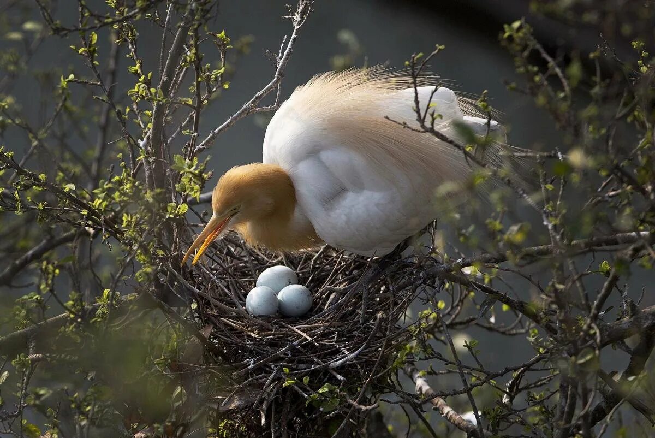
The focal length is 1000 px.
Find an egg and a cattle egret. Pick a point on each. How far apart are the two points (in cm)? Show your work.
Egg: at (277, 278), depth ≈ 109.8 cm
Cattle egret: at (344, 169), depth ≈ 101.2 cm
Difference across the image ≈ 13.7 cm
Depth difference = 109.8 − 101.2 = 8.6 cm
Distance = √(difference across the image² + depth difference²) = √(13.7² + 8.6²) = 16.2 cm
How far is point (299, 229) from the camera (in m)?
1.104
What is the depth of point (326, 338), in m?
1.027
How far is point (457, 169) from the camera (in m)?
1.010
